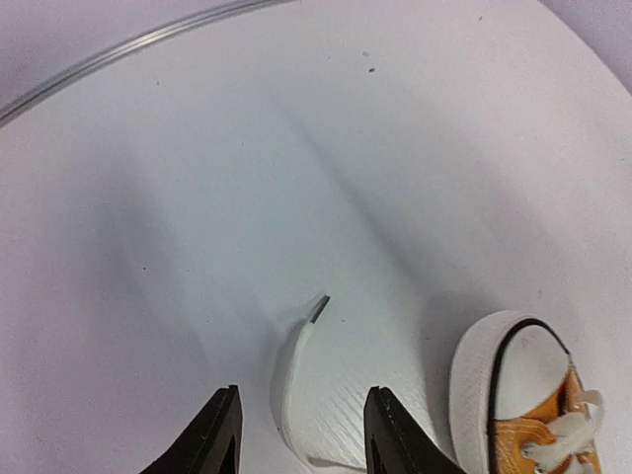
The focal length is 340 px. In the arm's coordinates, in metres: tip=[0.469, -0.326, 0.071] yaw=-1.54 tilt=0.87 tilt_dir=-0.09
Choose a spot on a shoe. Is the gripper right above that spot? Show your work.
Shoe: at (520, 417)
Where the gripper would land: (289, 389)
Gap right in the image ≈ 0.101 m
Gap up in the image ≈ -0.022 m
Image right, in the arm's axes = (cos(yaw), sin(yaw)) = (cos(-1.54), sin(-1.54)) = (0.031, -1.000)
Image up, in the arm's axes = (-sin(yaw), cos(yaw)) = (1.000, 0.031)
Move = gap right · image right + gap up · image up = 0.101 · (0.031, -1.000) + (-0.022) · (1.000, 0.031) = (-0.019, -0.102) m
New position = tip + move = (0.469, -0.326) + (-0.019, -0.102) = (0.450, -0.428) m
Length of the move = √((-0.019)² + (-0.102)²) = 0.104 m
Lined up (within 0.02 m)? 0.104 ≥ 0.02, so no
